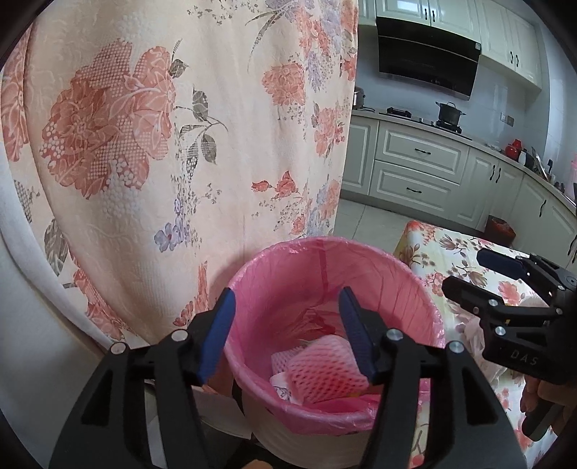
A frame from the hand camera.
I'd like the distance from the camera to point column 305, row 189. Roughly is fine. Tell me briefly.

Close to 397mm.

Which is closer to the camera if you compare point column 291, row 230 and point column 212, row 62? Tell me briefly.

Should be point column 212, row 62.

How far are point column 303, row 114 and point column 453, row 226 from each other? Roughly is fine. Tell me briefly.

Around 1834mm.

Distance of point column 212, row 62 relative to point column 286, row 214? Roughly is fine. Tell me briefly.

261mm

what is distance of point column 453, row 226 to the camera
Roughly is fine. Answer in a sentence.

Point column 453, row 226 sits about 1494mm away.

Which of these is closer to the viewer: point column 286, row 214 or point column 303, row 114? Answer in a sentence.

I'd say point column 303, row 114.

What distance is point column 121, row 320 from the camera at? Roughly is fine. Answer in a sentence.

It's 129mm away.

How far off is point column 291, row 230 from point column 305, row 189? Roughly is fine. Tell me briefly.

Somewhere around 79mm.

